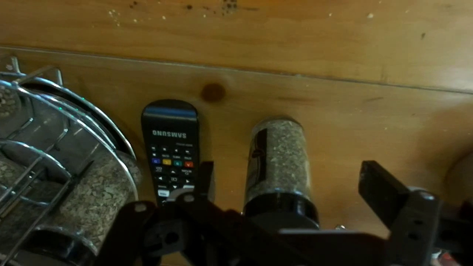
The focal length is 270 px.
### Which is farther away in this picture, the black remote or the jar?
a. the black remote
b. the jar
a

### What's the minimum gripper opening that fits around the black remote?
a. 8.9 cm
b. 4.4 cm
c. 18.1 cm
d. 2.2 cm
b

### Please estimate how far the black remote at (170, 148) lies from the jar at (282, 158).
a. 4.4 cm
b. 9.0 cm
b

